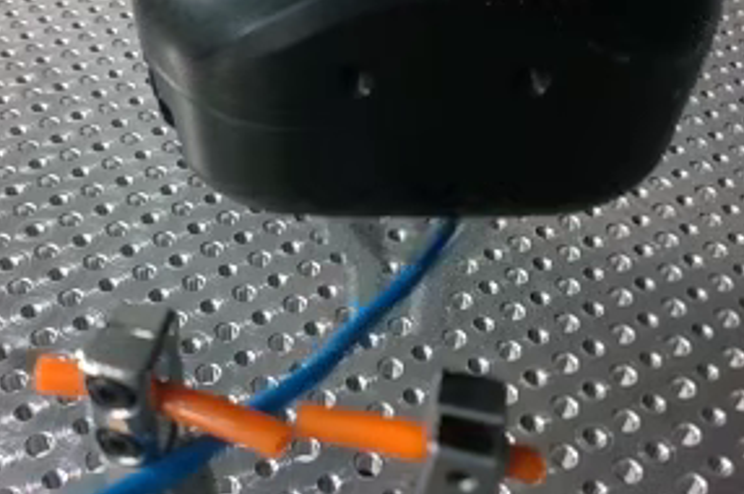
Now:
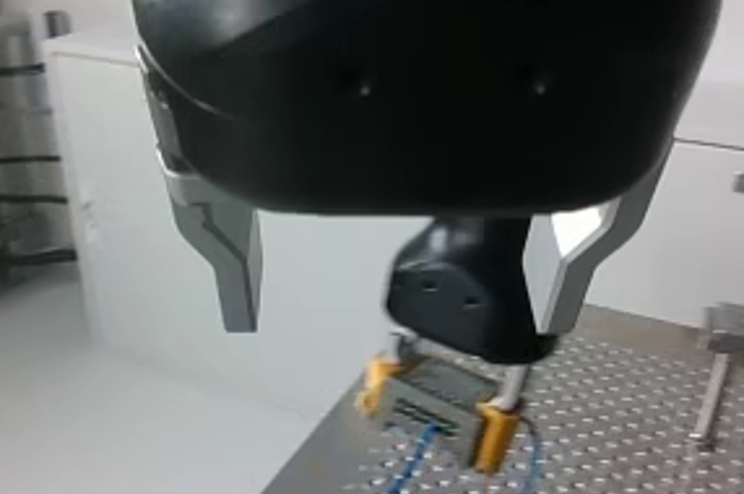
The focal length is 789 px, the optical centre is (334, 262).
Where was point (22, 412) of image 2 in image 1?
out of view
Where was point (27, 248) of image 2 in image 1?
out of view
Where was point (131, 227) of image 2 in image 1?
out of view
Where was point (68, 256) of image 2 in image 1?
out of view
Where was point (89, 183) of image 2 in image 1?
out of view
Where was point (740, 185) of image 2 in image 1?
out of view
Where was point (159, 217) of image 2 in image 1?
out of view
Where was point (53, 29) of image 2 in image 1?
out of view
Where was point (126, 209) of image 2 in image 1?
out of view
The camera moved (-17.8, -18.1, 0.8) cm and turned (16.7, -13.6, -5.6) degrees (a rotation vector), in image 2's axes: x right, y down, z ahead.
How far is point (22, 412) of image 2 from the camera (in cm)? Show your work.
In image 1: out of view, so can't triangulate
Estimated depth ≈ 170.4 cm
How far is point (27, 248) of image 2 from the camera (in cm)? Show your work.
In image 1: out of view, so can't triangulate
Estimated depth ≈ 218.4 cm
